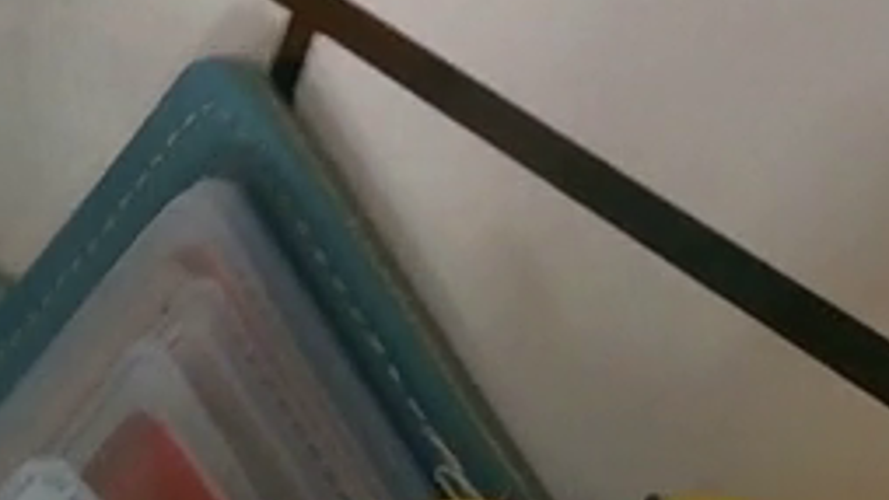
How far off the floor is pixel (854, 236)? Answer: 0.0cm.
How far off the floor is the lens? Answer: 8.6cm.
